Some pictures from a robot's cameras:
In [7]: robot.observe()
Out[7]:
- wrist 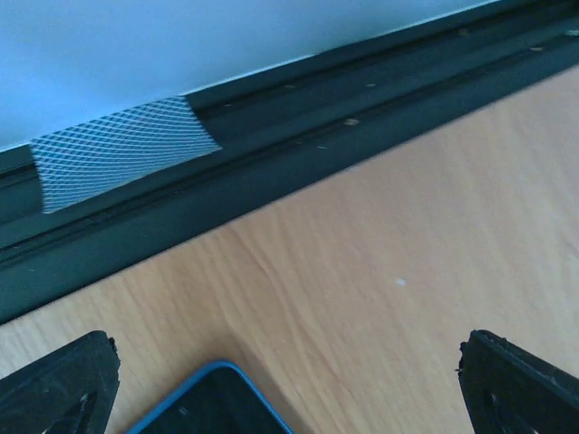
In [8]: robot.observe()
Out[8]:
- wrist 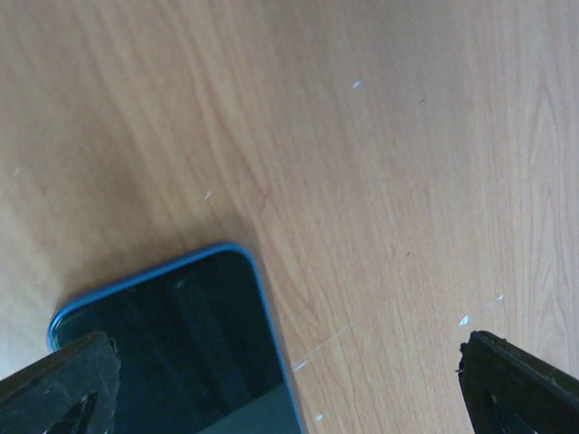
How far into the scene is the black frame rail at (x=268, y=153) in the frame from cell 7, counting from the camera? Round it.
The range from the camera to the black frame rail at (x=268, y=153) in the frame from cell 7 is 19 centimeters.
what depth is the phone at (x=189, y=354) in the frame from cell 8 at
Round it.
The scene depth at the phone at (x=189, y=354) in the frame from cell 8 is 14 centimeters.
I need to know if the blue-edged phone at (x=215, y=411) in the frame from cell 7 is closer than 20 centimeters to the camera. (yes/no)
yes
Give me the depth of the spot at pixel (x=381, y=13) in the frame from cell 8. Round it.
In camera coordinates, the spot at pixel (x=381, y=13) in the frame from cell 8 has a depth of 15 centimeters.
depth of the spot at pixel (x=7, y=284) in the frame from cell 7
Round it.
The range from the camera to the spot at pixel (x=7, y=284) in the frame from cell 7 is 15 centimeters.
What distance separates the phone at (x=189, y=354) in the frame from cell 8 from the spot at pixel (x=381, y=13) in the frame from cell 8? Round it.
distance from the phone at (x=189, y=354) in the frame from cell 8 to the spot at pixel (x=381, y=13) in the frame from cell 8 is roughly 16 centimeters
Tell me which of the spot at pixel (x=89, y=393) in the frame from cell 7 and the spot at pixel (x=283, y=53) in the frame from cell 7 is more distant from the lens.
Seen from the camera, of the spot at pixel (x=89, y=393) in the frame from cell 7 and the spot at pixel (x=283, y=53) in the frame from cell 7 the further one is the spot at pixel (x=283, y=53) in the frame from cell 7.
